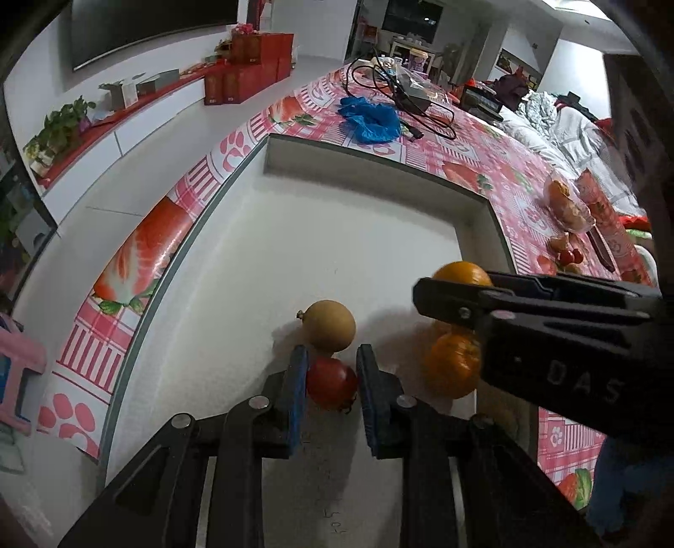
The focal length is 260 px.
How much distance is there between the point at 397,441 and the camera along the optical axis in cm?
6.6

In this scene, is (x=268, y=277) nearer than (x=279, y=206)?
Yes

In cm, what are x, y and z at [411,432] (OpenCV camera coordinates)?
(2.4, 4.2, 6.4)

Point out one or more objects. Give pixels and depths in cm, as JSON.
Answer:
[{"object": "small red tomato", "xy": [331, 388], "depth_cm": 10.3}, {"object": "shallow white tray", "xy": [370, 160], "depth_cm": 19.4}, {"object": "tan round fruit", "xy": [330, 326], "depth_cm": 11.3}]

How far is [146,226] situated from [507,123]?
239.6 centimetres

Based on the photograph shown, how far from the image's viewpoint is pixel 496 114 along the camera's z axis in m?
0.653

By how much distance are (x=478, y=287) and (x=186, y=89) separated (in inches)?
81.03

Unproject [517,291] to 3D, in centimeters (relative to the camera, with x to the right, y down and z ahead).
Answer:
(9.7, 0.2, 10.9)

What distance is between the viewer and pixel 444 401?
0.127 metres

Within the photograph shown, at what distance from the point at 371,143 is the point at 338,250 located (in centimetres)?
18.9

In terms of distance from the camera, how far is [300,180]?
0.680ft

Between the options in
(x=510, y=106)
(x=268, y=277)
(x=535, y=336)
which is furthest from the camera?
(x=510, y=106)

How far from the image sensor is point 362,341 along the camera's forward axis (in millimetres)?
141

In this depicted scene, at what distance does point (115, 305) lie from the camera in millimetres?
109

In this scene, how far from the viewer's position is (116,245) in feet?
2.435

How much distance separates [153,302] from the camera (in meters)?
0.099

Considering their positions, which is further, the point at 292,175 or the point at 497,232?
the point at 292,175
